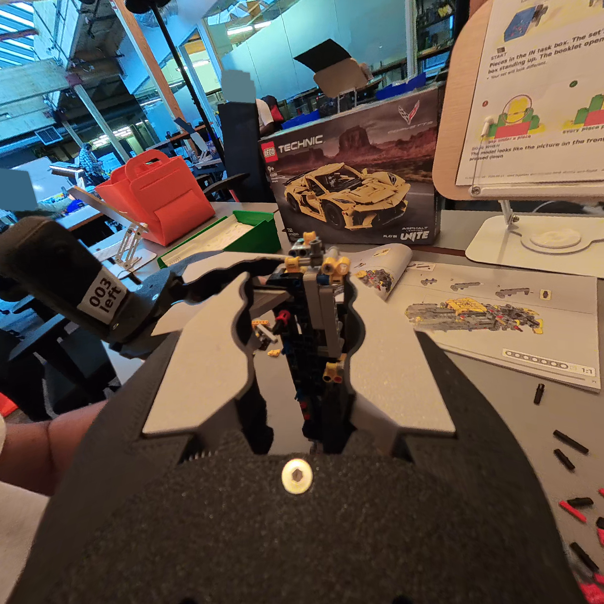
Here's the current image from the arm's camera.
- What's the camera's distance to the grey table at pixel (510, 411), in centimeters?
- It's 27.4 centimeters away.
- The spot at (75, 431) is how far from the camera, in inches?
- The depth is 12.8 inches.
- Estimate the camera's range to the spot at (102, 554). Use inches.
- 1.6 inches from the camera.
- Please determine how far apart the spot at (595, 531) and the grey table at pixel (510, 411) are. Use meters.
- It's about 0.097 meters.
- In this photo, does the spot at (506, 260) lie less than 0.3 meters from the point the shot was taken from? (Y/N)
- N
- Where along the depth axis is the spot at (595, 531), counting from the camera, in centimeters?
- That's 19.8 centimeters.
